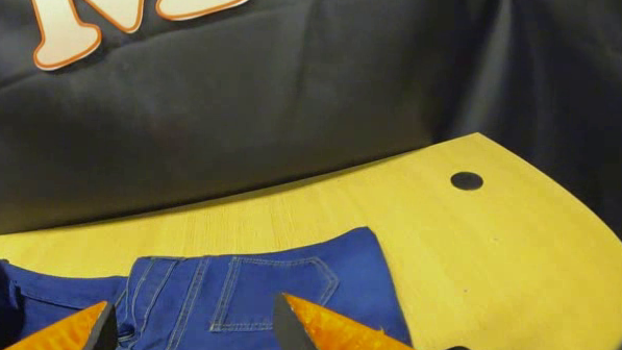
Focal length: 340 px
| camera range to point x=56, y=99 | 40.4 cm. |
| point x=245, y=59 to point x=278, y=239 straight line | 31.1 cm. |
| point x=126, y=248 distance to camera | 49.4 cm. |
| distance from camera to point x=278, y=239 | 47.9 cm. |
